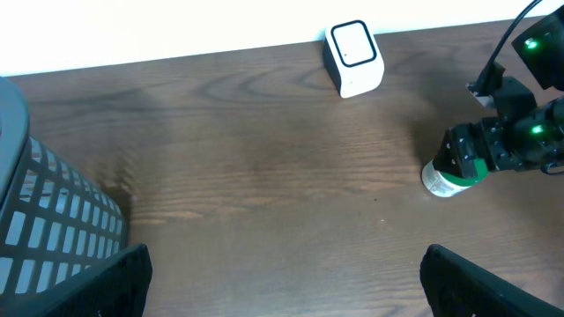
Sideways, where's the basket @ (63, 227) compared to the fingertips?
Options: left: 223 mm | right: 223 mm
left: 223 mm

How much farther forward along the approach axis is the basket @ (63, 227) than the fingertips?
Options: 663 mm | 156 mm | 322 mm
156 mm

